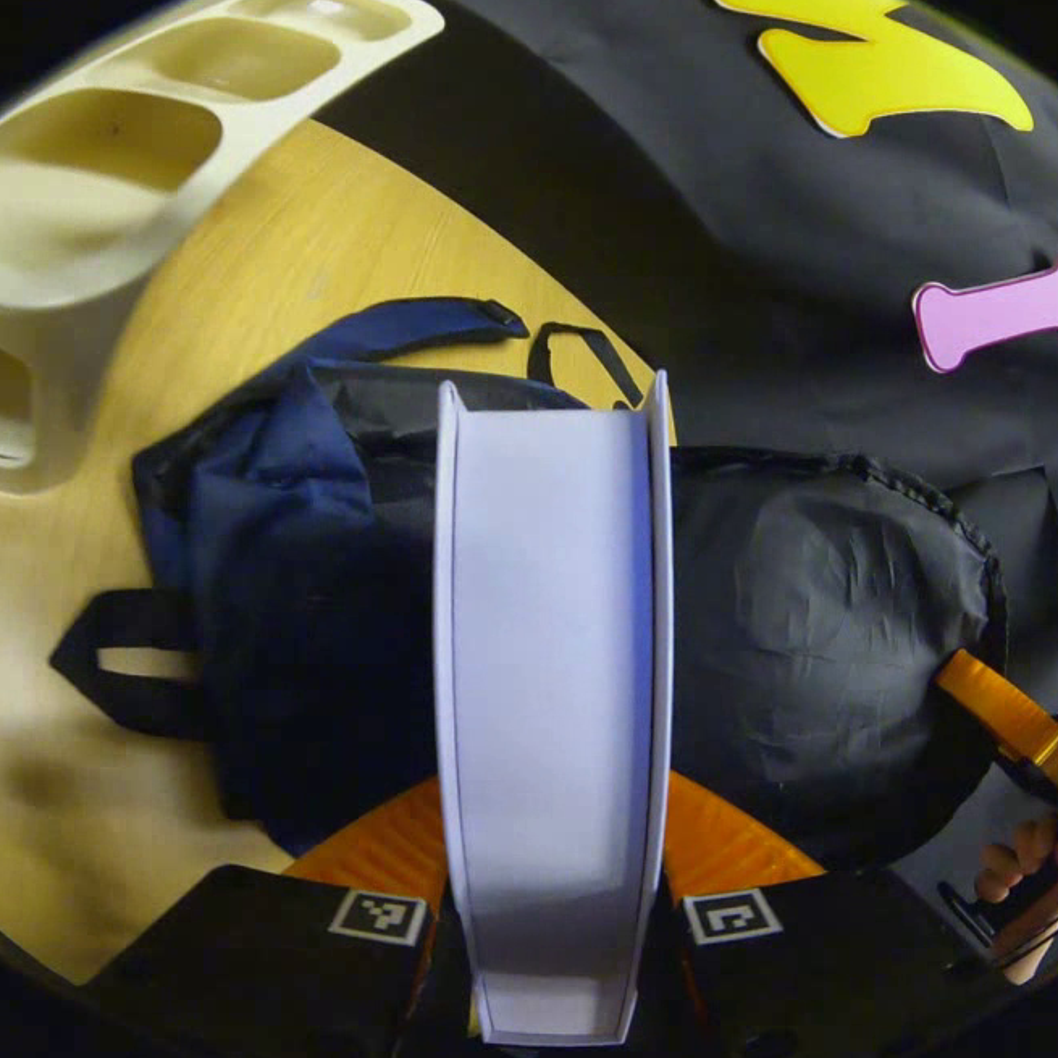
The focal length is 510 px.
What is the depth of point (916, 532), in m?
0.226
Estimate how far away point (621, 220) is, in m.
0.391
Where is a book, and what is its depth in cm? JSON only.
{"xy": [553, 677], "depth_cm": 9.3}
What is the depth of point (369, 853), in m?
0.089
